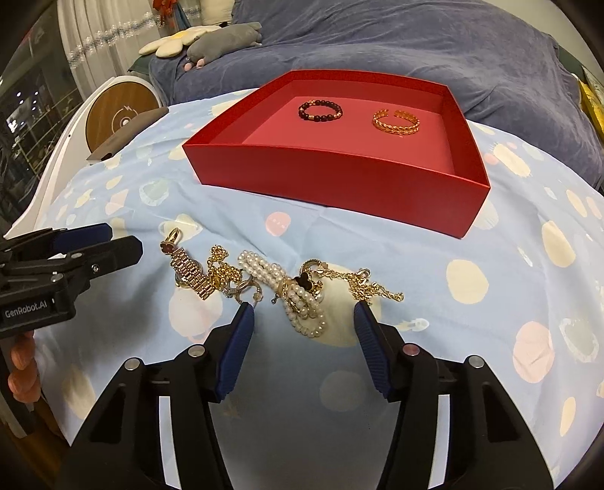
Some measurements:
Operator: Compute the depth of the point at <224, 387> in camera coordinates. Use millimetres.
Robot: 64mm.
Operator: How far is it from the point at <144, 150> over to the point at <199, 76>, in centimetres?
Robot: I'd say 83.1cm.
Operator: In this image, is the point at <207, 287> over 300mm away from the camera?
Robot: Nope
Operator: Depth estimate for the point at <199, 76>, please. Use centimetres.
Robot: That's 79.1cm.
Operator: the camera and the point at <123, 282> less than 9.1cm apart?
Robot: Nope
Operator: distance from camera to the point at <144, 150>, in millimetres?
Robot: It's 294mm away.
